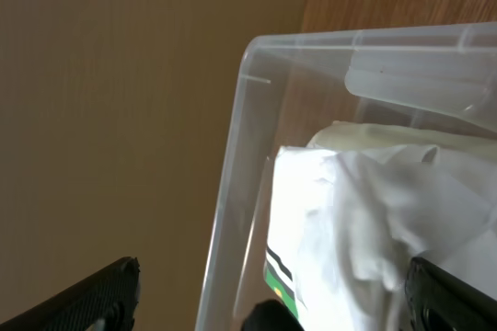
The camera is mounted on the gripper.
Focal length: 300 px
1. In a straight line, how far is the container at (443, 91) from the fingertips in cm?
14.2
